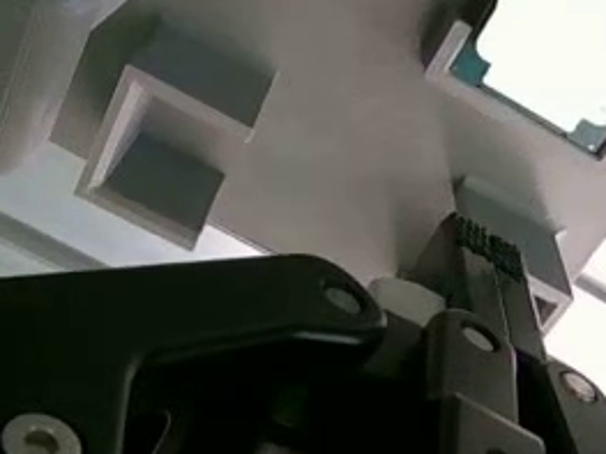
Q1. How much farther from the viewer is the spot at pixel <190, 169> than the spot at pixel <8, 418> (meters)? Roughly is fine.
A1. 0.19

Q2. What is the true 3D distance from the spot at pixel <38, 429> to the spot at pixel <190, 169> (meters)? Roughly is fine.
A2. 0.19

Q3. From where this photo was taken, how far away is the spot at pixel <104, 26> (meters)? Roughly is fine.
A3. 0.26

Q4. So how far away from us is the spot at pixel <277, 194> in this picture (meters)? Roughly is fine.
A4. 0.27

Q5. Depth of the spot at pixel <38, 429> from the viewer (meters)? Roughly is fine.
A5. 0.08

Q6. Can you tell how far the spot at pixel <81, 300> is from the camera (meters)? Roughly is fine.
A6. 0.10

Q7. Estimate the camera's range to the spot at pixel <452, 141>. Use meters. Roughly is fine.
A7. 0.26

